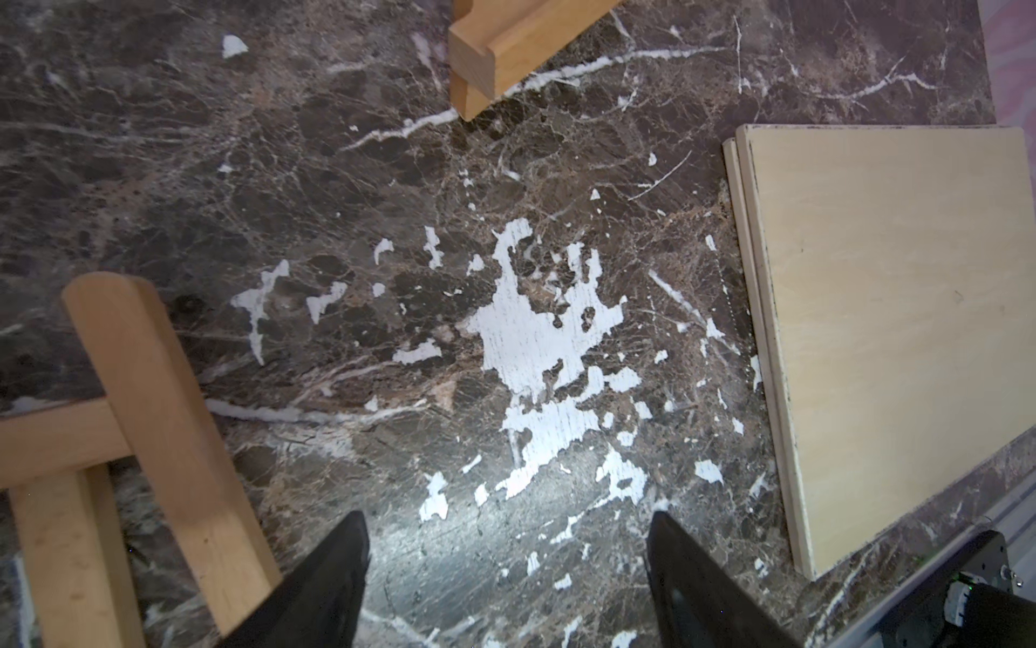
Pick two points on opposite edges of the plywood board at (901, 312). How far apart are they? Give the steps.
Actual size: about 31.2 cm
Edge pixels: (870, 126), (933, 496)
Size in the image = sqrt((933 - 870)^2 + (496 - 126)^2) = 375 px
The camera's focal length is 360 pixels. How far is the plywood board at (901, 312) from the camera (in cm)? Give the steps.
Depth = focal length * actual size / size in the image = 360 * 31.2 / 375 = 30.0 cm
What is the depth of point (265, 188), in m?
0.161
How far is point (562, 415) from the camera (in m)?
0.207
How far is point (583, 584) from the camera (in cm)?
20.7
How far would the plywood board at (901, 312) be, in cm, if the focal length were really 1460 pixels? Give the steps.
Depth = focal length * actual size / size in the image = 1460 * 31.2 / 375 = 121.5 cm
